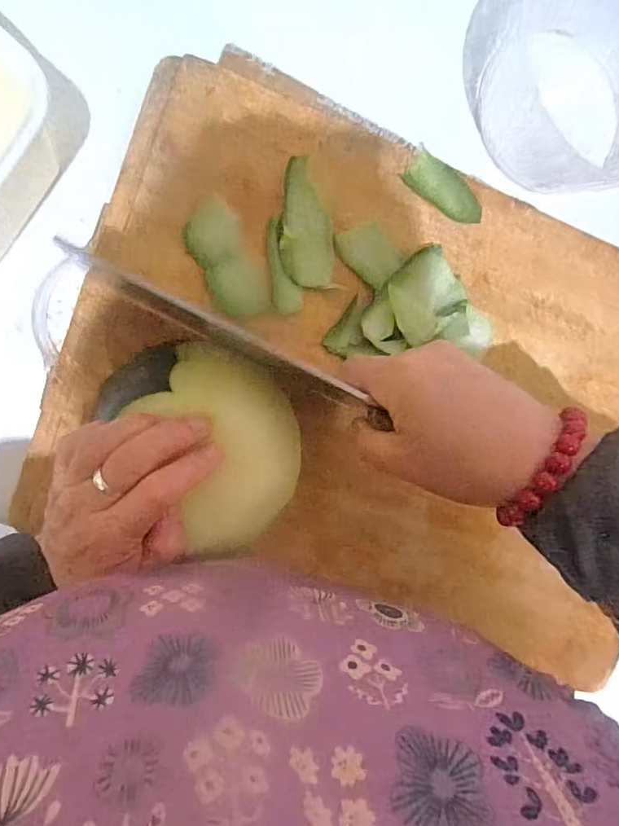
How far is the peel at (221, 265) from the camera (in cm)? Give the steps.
Edge pixels: (198, 206), (254, 317)
Actual span ≈ 8.2 cm
Span in the image = √((254 − 198)² + (317 − 206)²) = 124 px
Focal length ≈ 500 px
Depth = focal length × actual span ÷ span in the image = 500 × 8.2 ÷ 124 = 33.1 cm
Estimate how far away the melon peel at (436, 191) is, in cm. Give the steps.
Edge pixels: (409, 162), (482, 217)
Actual span ≈ 6.4 cm
Span in the image = √((482 − 409)² + (217 − 162)²) = 91 px
Depth = focal length × actual span ÷ span in the image = 500 × 6.4 ÷ 91 = 35.2 cm
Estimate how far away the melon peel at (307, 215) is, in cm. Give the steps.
Edge pixels: (297, 156), (311, 289)
Actual span ≈ 9.0 cm
Span in the image = √((311 − 297)² + (289 − 156)²) = 134 px
Depth = focal length × actual span ÷ span in the image = 500 × 9.0 ÷ 134 = 33.6 cm
